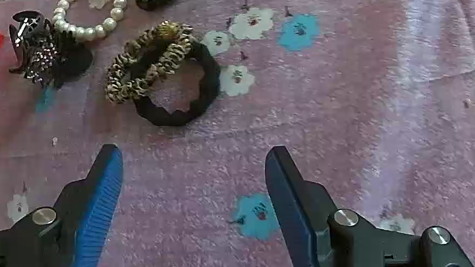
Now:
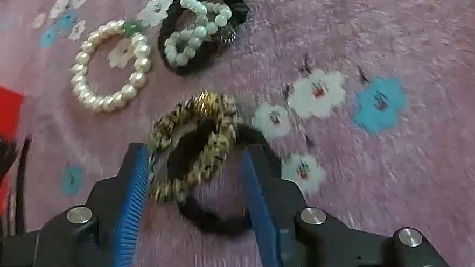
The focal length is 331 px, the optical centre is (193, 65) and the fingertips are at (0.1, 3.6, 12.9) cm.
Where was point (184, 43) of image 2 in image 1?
out of view
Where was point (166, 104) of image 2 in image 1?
[135, 31]
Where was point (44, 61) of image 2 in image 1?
[28, 6]
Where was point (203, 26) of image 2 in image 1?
out of view
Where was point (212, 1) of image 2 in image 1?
out of view
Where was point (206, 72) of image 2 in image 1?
[168, 9]
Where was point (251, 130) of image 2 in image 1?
[200, 48]
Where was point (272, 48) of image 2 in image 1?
out of view
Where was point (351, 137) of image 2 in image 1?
[276, 53]
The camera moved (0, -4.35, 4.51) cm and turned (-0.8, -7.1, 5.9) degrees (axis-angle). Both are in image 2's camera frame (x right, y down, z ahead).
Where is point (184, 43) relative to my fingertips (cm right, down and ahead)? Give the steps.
Match in image 1: out of view, so can't triangulate
Depth ≈ 17.5 cm
Right of the camera = (x - centre x) × depth / focal length = (184 - 193) × 17.5 / 331 = -0.5 cm
Down from the camera = (y - centre y) × depth / focal length = (43 - 65) × 17.5 / 331 = -1.2 cm
From the fingertips = (right, down, depth) - fingertips = (-0.5, -1.2, 17.5) - (0.1, 3.6, 12.9) = (-0.6, -4.8, 4.6) cm
Would closing now pinch that exact spot? no
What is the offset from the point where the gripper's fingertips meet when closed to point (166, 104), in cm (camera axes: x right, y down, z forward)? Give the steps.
Match in image 1: (135, 31)
Lens distortion: small
Without the rotation = (135, 31) rotated by (0.8, 7.1, -5.9) degrees = (173, 31)
Shift in y = 31 - 104 = -73 px
Pixels from centre = 31 - 65 = -34 px
Depth = (focal length × move down - pixels from centre × move ahead) / shift = (331 × (-4.35) - (-34) × 4.51) / (-73) = (-1439.85 - (-153.34)) / (-73) = -1286.51 / (-73) = 17.6 cm
Right of the camera = (x - centre x) × depth / focal length = (166 - 193) × 17.6 / 331 = -1.4 cm
Down from the camera = (y - centre y) × depth / focal length = (104 - 65) × 17.6 / 331 = 2.1 cm
From the fingertips = (right, down, depth) - fingertips = (-1.4, 2.1, 17.6) - (0.1, 3.6, 12.9) = (-1.5, -1.5, 4.7) cm
Would closing now pinch that exact spot? no
